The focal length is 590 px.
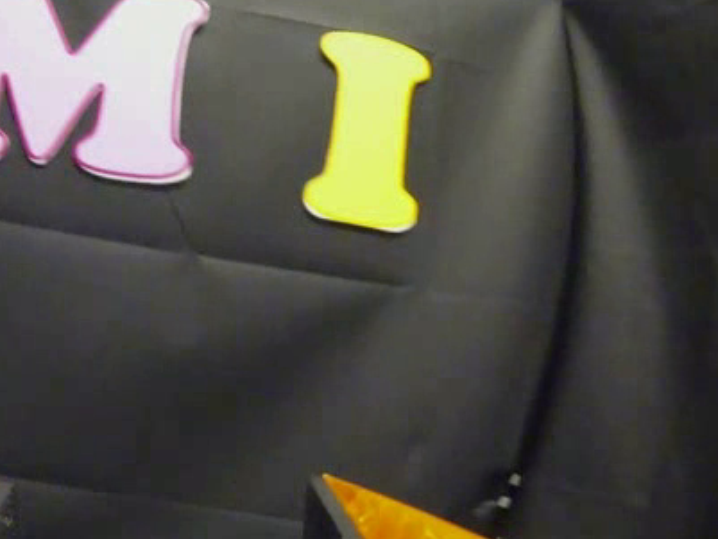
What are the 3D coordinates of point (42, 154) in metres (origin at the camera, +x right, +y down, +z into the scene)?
(-0.380, -0.163, 0.628)

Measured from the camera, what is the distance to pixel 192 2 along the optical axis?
0.701m

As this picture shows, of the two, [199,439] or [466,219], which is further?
[466,219]

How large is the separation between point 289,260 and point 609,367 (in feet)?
1.557

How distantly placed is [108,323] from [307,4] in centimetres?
56.5

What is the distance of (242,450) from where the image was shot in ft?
2.215

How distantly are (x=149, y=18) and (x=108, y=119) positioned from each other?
0.585 ft

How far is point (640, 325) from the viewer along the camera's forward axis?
2.436ft

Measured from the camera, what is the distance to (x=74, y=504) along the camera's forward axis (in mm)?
607

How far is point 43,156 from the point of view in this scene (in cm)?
62.9

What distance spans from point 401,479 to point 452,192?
1.418ft

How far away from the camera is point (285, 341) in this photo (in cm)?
70.1

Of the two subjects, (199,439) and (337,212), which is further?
(337,212)

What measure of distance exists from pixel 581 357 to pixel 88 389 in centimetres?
65.8

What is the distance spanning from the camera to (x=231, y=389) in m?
0.677

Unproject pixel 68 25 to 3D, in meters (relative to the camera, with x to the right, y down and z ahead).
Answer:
(-0.365, -0.379, 0.650)

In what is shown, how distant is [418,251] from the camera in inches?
29.96

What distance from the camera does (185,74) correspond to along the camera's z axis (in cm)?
69.1

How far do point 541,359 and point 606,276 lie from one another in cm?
15.8

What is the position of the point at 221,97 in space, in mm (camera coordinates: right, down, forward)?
(-166, -251, 702)
